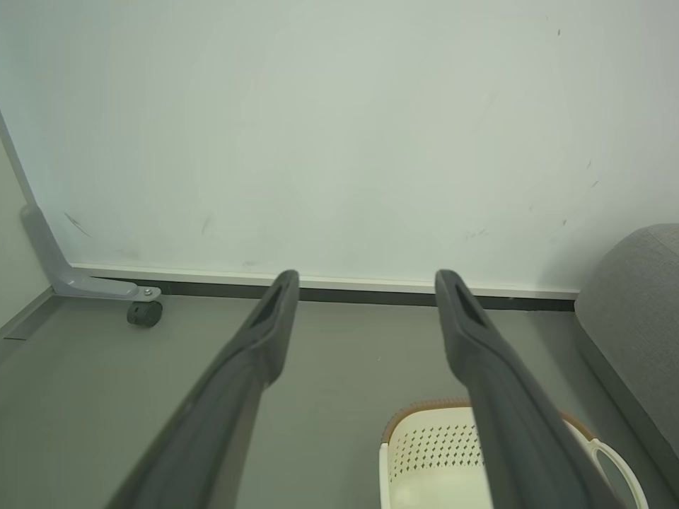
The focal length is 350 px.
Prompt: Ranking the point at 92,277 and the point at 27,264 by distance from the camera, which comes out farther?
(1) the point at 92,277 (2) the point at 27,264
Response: (1)

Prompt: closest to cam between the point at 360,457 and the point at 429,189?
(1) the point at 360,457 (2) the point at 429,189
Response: (1)

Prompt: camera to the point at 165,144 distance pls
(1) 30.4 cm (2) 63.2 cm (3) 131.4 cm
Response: (2)

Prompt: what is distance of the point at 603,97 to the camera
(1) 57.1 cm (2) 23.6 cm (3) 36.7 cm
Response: (1)

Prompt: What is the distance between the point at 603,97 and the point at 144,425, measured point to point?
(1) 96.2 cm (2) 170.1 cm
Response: (1)

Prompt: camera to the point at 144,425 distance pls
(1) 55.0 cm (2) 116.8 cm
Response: (1)

